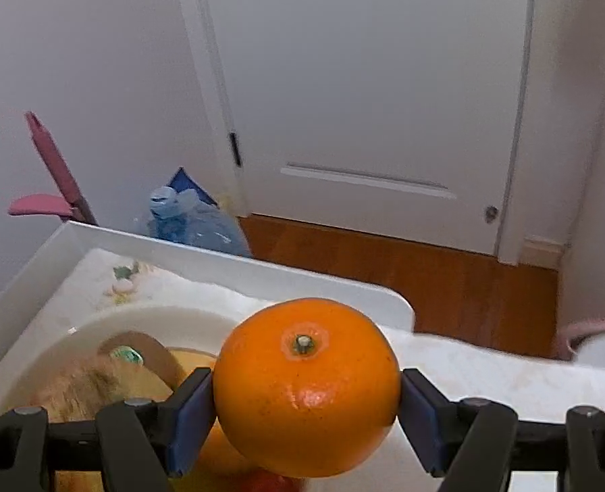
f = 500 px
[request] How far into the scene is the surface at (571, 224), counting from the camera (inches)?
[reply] 46.7 inches.
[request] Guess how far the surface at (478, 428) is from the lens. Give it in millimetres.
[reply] 84 millimetres.
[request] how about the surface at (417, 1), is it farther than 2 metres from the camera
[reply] No.
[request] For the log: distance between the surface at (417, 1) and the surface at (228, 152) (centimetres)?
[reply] 70.3 centimetres.
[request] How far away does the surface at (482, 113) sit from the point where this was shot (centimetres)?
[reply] 107.9 centimetres.
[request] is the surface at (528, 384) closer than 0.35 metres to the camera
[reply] Yes.
